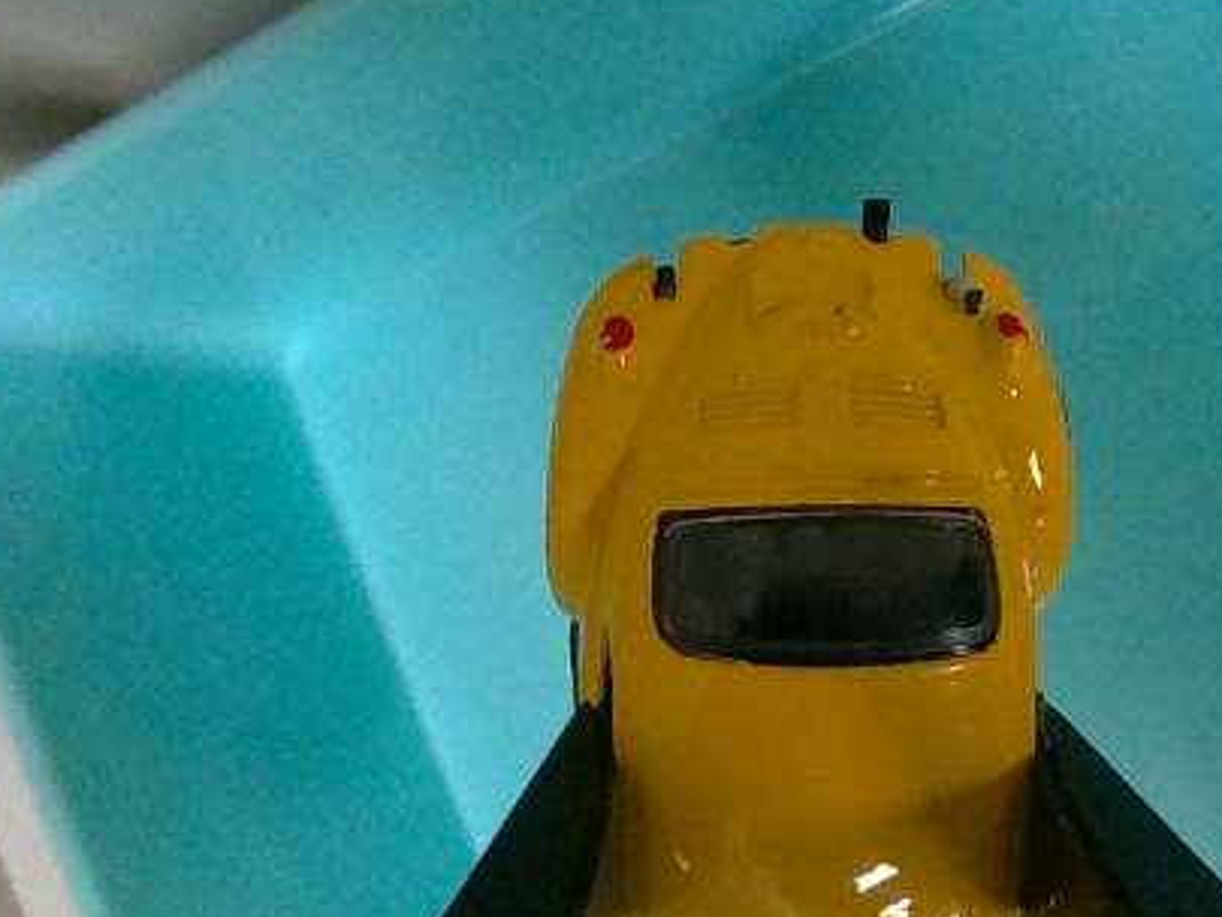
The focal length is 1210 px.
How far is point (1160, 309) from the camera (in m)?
0.246
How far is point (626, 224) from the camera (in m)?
0.271
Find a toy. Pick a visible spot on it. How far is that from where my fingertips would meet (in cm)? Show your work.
Where the fingertips would meet: pixel (789, 717), depth ≈ 10.2 cm
Toy: pixel (813, 722), depth ≈ 8.6 cm
Ahead = object depth − fingertip depth = 8.6 − 10.2 = -1.6 cm
Right of the fingertips ≈ 0.0 cm
Down from the fingertips ≈ -0.3 cm
Straight-line distance = √(ahead² + right² + down²) = √((-1.6)² + 0.0² + (-0.3)²) = 1.6 cm
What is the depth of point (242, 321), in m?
0.271
